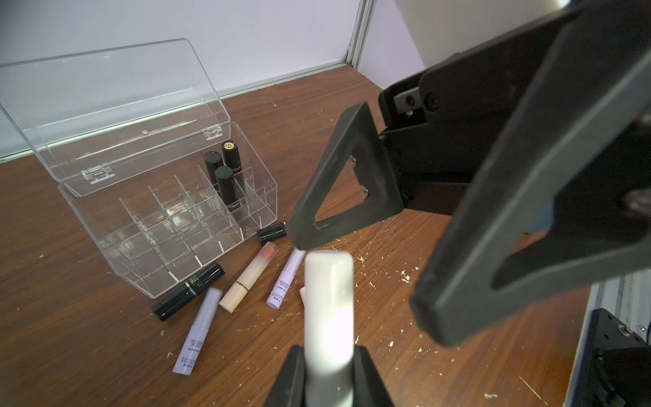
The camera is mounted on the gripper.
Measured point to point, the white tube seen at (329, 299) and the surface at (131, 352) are 0.272 m apart.
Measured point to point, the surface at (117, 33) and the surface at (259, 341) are 0.463 m apart.
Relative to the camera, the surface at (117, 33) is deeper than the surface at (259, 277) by 0.046 m.
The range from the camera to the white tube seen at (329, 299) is 0.081 m.
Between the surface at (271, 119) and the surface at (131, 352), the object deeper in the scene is the surface at (271, 119).
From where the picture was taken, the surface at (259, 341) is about 0.259 m away.
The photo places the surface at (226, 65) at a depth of 0.480 m.
